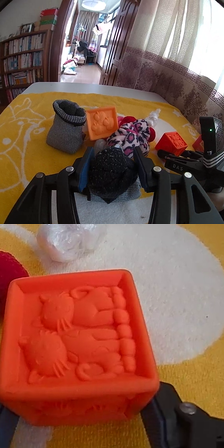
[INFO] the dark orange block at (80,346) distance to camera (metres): 0.081
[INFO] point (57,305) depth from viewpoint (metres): 0.089
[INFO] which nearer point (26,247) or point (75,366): point (75,366)
